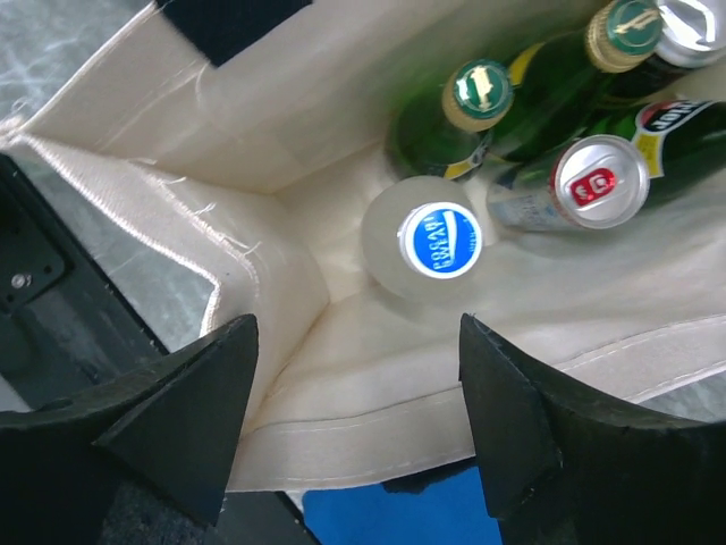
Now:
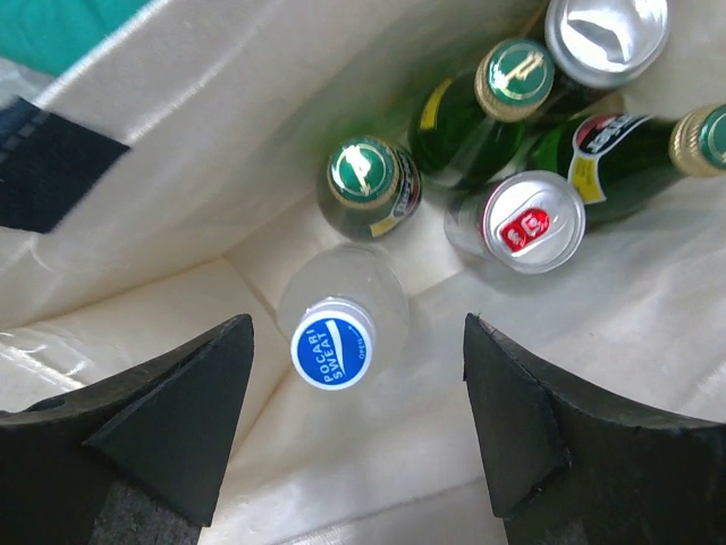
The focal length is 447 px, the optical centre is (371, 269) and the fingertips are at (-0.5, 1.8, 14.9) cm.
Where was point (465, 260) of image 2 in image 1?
[502, 234]
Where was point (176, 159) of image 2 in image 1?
[330, 35]
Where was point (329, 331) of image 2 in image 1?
[446, 221]
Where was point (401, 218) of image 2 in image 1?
[473, 166]
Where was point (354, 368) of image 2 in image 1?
[462, 259]
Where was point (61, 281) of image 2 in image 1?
[195, 131]
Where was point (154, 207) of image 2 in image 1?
[288, 83]
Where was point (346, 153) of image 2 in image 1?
[473, 71]
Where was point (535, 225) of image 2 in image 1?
[603, 184]
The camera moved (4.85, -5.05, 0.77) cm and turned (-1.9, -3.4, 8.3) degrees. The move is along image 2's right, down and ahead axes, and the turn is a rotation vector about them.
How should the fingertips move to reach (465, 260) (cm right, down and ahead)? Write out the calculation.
Same point in image 1: (502, 234)
Lens distortion: small
With the camera's turn undone = (502, 234) rotated by (1.9, 3.4, -8.3) degrees = (524, 197)
Shift in y = 197 - 260 = -63 px
Pixels from centre = 197 - 269 = -72 px
Depth = (focal length · move down - pixels from centre · move ahead) / shift = (447 · (-5.05) - (-72) · 0.77) / (-63) = (-2257.35 - (-55.44)) / (-63) = -2201.91 / (-63) = 35.0 cm
Right of the camera = (x - centre x) · depth / focal length = (465 - 371) · 35.0 / 447 = 7.4 cm
Down from the camera = (y - centre y) · depth / focal length = (260 - 269) · 35.0 / 447 = -0.7 cm
From the fingertips = (right, down, depth) - fingertips = (7.4, -0.7, 35.0) - (-0.5, 1.8, 14.9) = (7.9, -2.5, 20.1) cm
Between the fingers? no
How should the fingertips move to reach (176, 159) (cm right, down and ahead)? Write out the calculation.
Same point in image 1: (330, 35)
Lens distortion: small
With the camera's turn undone = (330, 35) rotated by (1.9, 3.4, -8.3) degrees = (321, 24)
Shift in x = 321 - 176 = 145 px
Pixels from centre = 321 - 371 = -50 px
Depth = (focal length · move right - pixels from centre · move ahead) / shift = (447 · 4.85 - (-50) · 0.77) / 145 = (2167.95 - (-38.5)) / 145 = 2206.45 / 145 = 15.2 cm
Right of the camera = (x - centre x) · depth / focal length = (176 - 371) · 15.2 / 447 = -6.6 cm
Down from the camera = (y - centre y) · depth / focal length = (159 - 269) · 15.2 / 447 = -3.7 cm
From the fingertips = (right, down, depth) - fingertips = (-6.6, -3.7, 15.2) - (-0.5, 1.8, 14.9) = (-6.1, -5.5, 0.3) cm
Between the fingers? no
